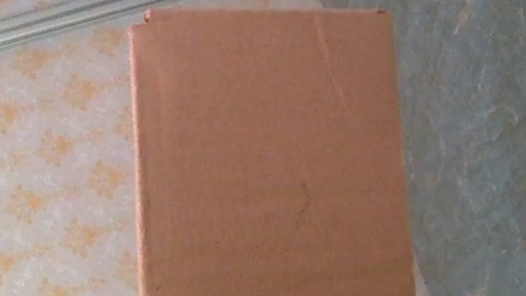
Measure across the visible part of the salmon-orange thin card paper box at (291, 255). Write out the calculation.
Physical size ≈ 4.2 cm
Endpoints: (140, 264), (411, 248)
Size in pixels = √((411 − 140)² + (264 − 248)²) = 271 px
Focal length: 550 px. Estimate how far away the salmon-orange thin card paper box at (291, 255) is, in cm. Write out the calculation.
Depth = focal length × physical size / size in pixels = 550 × 4.2 / 271 = 8.5 cm
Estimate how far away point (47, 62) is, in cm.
84.5
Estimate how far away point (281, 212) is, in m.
0.085
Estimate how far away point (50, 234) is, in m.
0.804
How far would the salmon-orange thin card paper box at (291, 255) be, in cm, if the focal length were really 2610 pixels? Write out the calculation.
Depth = focal length × physical size / size in pixels = 2610 × 4.2 / 271 = 40.5 cm
